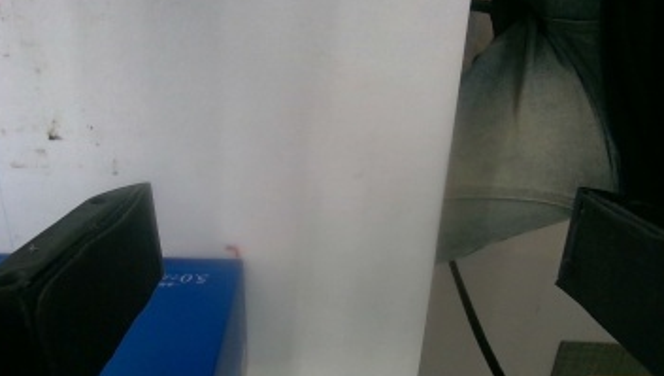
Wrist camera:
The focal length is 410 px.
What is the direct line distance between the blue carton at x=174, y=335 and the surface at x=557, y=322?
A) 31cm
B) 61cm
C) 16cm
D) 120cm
D
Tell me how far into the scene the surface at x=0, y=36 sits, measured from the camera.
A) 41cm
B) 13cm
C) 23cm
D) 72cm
C
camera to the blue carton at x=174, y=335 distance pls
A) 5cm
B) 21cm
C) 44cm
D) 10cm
B
